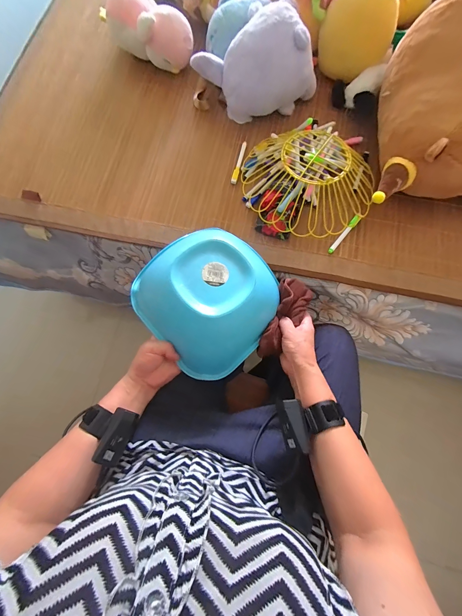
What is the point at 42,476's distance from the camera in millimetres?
318

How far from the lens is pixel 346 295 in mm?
540

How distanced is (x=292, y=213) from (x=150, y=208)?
1.031 ft

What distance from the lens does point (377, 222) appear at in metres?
0.553

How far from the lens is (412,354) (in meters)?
0.611

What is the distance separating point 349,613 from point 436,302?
1.781ft

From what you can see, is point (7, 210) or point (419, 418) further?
point (419, 418)

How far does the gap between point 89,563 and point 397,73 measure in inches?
32.41

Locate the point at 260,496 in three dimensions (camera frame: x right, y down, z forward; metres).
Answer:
(0.039, 0.250, 0.335)

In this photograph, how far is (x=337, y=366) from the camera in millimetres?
471

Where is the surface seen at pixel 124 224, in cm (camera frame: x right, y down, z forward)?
(-24.2, -18.9, 57.5)

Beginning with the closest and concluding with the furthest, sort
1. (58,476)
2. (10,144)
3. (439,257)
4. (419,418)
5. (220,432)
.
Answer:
(58,476) < (220,432) < (439,257) < (10,144) < (419,418)

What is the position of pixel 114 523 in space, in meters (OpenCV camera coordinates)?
(-0.089, 0.164, 0.192)

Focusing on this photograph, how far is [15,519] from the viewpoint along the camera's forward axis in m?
0.286

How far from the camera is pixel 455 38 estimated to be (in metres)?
0.429

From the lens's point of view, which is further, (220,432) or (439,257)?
(439,257)

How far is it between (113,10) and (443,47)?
70.5 centimetres

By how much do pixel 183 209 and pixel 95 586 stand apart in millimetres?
568

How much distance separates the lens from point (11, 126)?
2.083ft

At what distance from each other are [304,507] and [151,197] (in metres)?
0.635

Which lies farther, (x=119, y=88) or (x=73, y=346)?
(x=73, y=346)

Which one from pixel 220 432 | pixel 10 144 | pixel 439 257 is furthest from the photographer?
pixel 10 144

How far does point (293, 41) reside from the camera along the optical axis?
0.505 m
